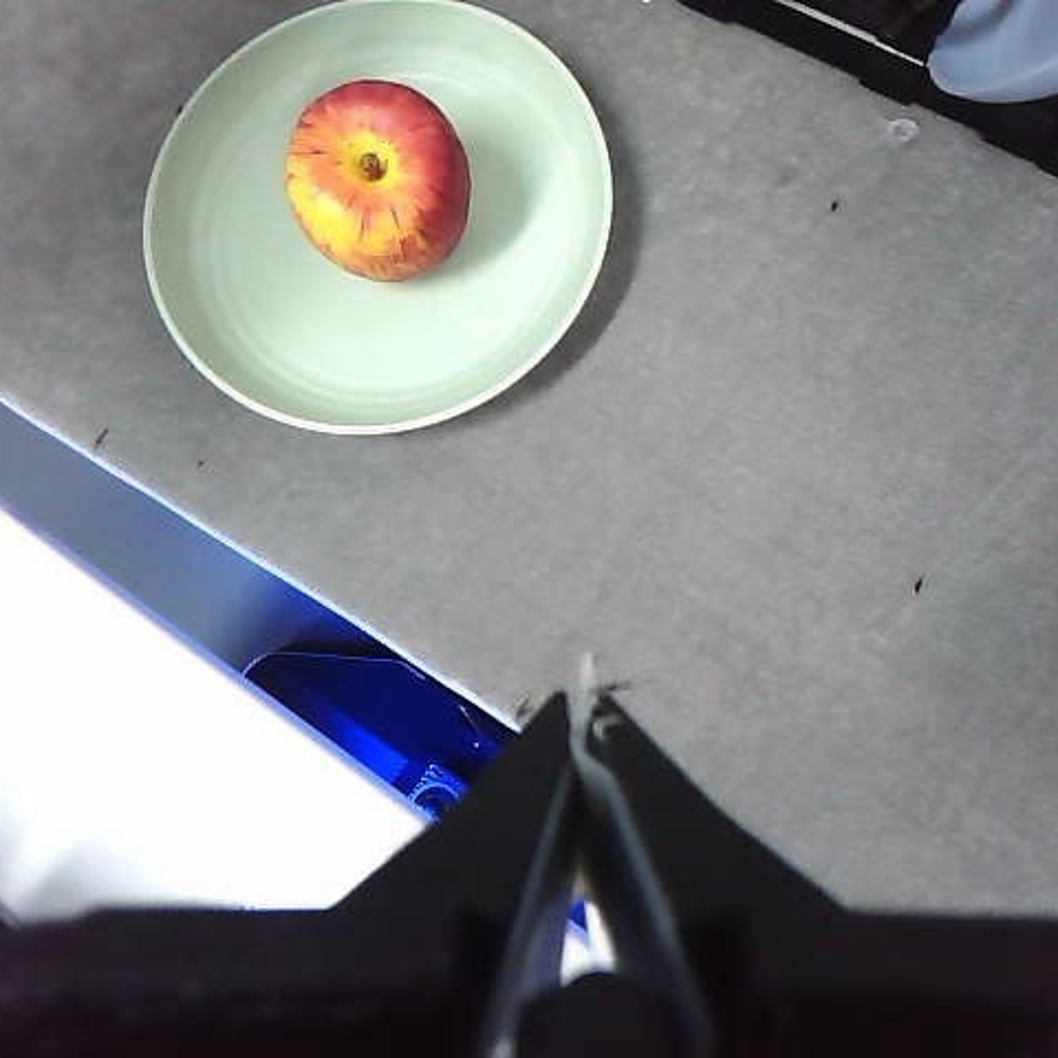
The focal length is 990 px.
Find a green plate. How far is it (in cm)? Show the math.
Pixel: (503, 289)
Edge pixels: (144, 218), (611, 218)
Size in pixels = 611 - 144 = 467 px
Real size ~ 19.6 cm
Distance from the camera = focal length * real size / size in pixels = 990 * 19.6 / 467 = 41.6 cm
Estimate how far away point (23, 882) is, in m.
0.383
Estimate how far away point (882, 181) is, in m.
0.425
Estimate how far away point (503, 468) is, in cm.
41.3
